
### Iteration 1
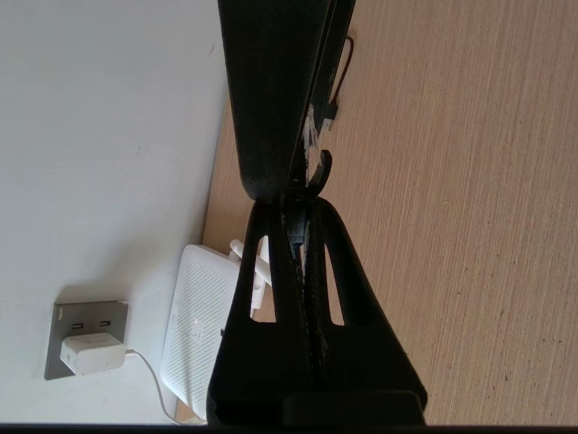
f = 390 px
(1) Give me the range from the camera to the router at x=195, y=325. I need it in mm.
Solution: 483
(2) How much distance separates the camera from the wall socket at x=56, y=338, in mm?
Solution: 413
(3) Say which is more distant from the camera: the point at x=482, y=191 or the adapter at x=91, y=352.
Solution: adapter at x=91, y=352
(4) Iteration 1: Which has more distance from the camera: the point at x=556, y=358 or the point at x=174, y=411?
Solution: point at x=174, y=411
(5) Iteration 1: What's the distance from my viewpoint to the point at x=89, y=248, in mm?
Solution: 437

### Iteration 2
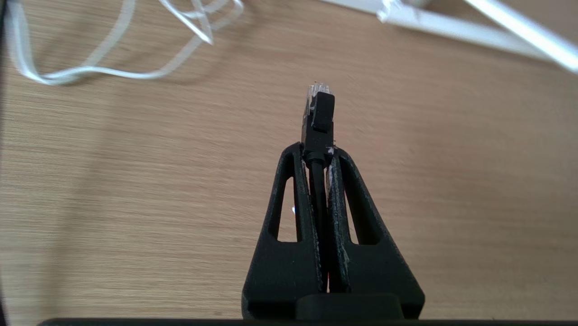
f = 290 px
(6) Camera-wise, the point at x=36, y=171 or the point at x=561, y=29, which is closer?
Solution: point at x=36, y=171
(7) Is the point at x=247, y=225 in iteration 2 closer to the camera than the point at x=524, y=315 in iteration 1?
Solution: yes
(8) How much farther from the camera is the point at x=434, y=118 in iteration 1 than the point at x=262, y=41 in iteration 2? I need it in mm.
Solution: 155

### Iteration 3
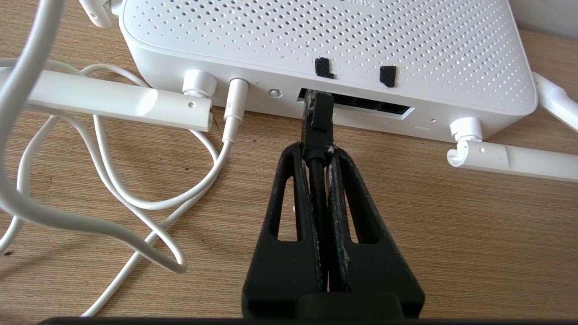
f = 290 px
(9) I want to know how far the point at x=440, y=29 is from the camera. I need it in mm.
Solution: 139

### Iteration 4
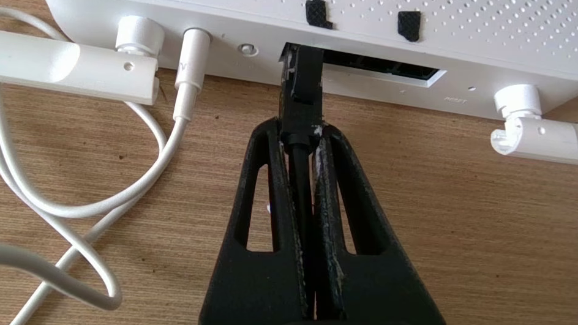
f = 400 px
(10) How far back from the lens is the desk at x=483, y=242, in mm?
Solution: 141
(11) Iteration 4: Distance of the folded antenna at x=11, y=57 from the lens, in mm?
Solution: 93
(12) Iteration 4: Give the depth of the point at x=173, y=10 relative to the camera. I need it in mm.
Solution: 99
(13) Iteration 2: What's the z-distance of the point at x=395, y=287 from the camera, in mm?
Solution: 70
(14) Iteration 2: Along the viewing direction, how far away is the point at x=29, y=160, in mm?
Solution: 161
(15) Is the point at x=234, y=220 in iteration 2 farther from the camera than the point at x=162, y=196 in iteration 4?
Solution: yes
